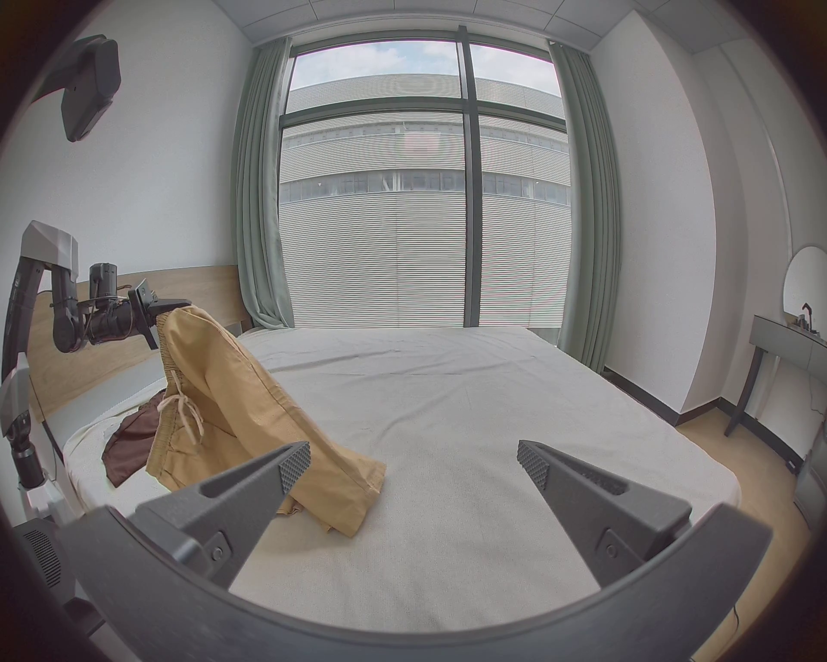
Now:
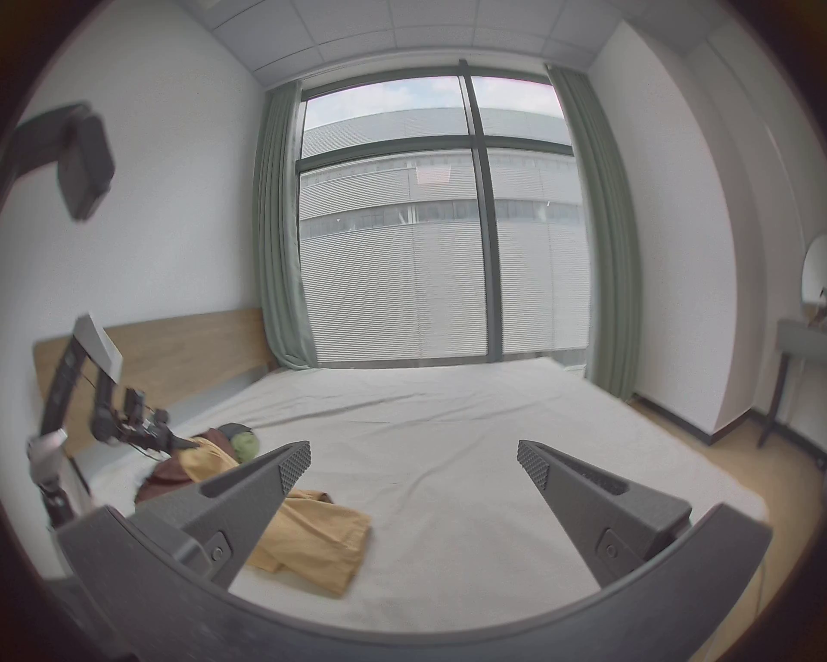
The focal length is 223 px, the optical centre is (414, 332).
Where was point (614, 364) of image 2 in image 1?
[587, 342]
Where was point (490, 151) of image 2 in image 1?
[482, 122]
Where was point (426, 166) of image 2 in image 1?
[415, 132]
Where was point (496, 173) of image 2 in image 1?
[487, 146]
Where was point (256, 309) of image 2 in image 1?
[231, 266]
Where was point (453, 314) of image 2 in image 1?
[432, 280]
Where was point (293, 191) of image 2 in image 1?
[275, 145]
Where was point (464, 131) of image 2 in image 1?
[457, 97]
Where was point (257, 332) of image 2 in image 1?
[232, 291]
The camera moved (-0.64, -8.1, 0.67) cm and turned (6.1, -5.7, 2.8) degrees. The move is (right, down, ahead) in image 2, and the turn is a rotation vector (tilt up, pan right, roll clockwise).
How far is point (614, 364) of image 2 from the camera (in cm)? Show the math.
Match in image 1: (587, 342)
Lens distortion: too large to triangulate
Depth by eye ~ 124.4 cm
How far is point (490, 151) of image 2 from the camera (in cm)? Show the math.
Match in image 1: (482, 122)
Lens distortion: too large to triangulate
Depth by eye ~ 130.4 cm
